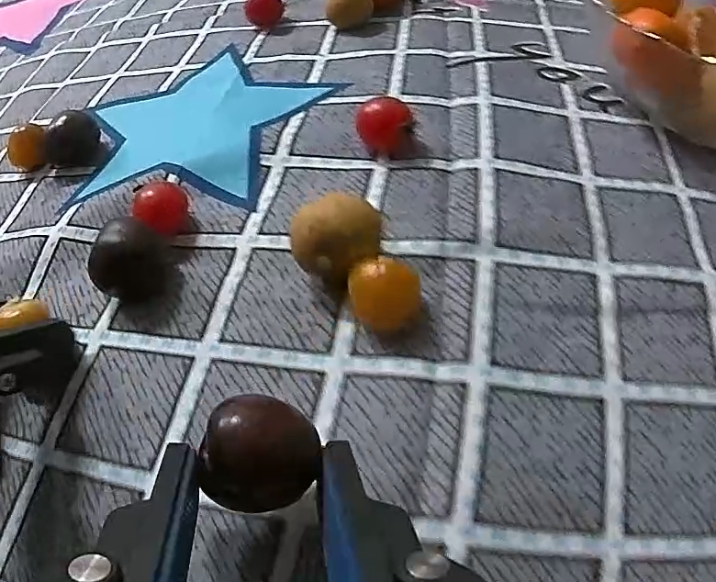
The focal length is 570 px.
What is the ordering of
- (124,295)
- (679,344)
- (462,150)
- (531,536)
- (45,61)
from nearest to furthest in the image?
(531,536) < (679,344) < (124,295) < (462,150) < (45,61)

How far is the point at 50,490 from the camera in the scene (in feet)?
0.438

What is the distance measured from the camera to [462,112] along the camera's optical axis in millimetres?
222

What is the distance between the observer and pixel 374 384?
149 millimetres

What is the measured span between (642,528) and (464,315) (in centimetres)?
7.7

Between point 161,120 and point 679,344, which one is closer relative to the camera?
point 679,344

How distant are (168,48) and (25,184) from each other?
0.405 ft

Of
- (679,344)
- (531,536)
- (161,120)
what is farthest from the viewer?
(161,120)

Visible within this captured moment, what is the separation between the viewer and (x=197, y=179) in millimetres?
210

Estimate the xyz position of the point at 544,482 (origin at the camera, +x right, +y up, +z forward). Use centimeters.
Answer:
(4.7, -4.6, 12.8)

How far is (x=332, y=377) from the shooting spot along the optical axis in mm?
152

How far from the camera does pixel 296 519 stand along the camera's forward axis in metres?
0.127

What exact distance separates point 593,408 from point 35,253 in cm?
19.9

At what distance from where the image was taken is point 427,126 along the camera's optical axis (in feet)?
0.716

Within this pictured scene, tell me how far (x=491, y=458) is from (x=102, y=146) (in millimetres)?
212

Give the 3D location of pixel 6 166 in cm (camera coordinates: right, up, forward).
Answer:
(-17.3, 6.6, 23.9)

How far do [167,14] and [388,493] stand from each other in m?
0.335

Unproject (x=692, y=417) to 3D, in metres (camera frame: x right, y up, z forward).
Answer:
(0.094, -0.032, 0.134)

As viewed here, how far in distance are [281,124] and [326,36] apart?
0.281 feet

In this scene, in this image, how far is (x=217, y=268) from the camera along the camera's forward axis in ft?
0.592

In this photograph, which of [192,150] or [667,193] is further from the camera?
[192,150]

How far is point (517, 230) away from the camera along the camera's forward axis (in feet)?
0.587

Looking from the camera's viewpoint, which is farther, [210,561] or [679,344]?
[679,344]
